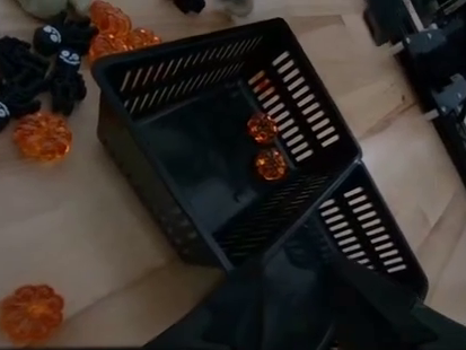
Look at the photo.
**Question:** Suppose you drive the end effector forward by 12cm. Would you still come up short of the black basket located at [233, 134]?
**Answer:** yes

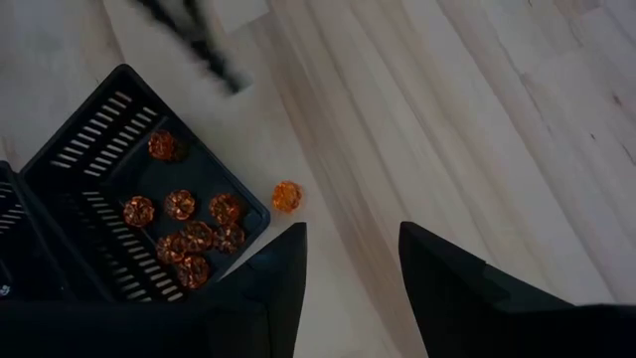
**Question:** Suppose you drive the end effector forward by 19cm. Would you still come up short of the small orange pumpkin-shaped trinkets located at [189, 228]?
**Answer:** no

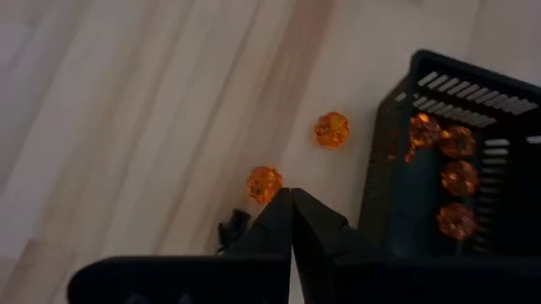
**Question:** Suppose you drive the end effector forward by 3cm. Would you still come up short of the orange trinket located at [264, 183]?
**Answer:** yes

